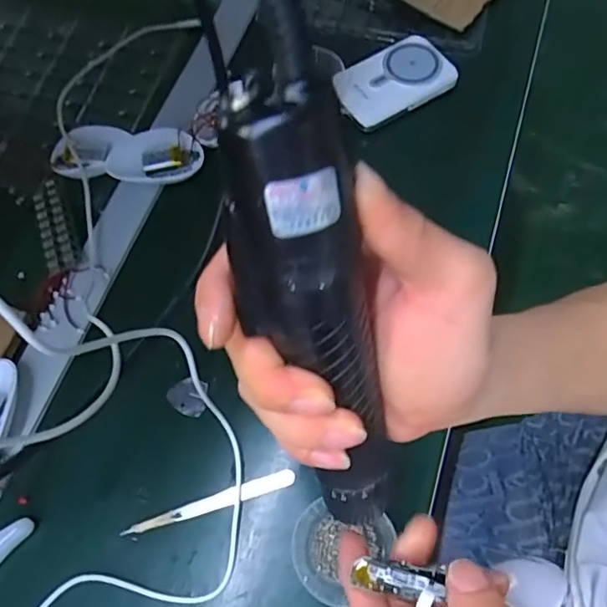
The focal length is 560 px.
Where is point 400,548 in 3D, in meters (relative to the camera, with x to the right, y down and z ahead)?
(0.048, 0.121, 0.277)

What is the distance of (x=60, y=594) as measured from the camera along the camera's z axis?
0.38 m

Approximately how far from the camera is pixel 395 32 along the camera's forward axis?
592 millimetres

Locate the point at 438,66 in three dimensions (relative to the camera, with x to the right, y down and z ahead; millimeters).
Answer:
(129, -227, 535)

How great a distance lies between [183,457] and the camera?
41.2cm

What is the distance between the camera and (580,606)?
17.32 inches

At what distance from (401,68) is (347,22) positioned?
11.6 centimetres

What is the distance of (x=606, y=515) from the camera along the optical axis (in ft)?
1.44

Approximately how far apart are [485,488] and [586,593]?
120 millimetres

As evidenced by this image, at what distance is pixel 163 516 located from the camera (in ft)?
1.30

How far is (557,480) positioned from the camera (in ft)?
1.69

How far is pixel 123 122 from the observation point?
0.56 metres

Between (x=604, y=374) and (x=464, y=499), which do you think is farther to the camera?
(x=464, y=499)

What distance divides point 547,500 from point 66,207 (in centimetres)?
51.4

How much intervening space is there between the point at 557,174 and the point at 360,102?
3.351 ft

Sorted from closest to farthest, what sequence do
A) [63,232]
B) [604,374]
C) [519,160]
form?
[604,374] < [63,232] < [519,160]

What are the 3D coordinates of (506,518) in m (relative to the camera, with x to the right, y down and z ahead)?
(0.189, 0.201, 0.522)

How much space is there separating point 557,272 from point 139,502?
1.06 metres

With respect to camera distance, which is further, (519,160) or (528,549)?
(519,160)

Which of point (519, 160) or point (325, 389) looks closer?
point (325, 389)

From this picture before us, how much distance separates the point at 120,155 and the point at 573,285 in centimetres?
102.6

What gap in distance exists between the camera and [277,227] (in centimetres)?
16.4

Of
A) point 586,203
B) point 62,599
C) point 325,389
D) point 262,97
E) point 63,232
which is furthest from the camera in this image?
point 586,203
